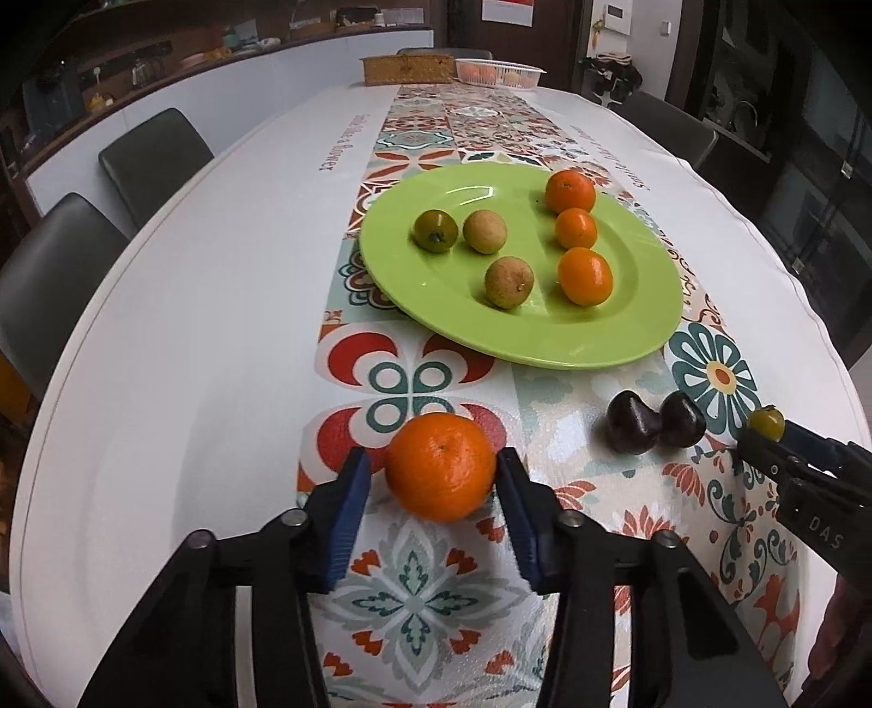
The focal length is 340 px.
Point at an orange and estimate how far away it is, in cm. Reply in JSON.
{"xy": [440, 463], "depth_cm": 10.4}
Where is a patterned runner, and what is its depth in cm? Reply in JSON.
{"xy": [434, 618], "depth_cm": 10.2}
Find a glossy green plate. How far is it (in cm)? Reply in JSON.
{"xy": [437, 288], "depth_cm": 17.4}
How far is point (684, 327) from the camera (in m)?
0.182
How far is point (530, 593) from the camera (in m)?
0.106
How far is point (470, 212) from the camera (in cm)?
23.0
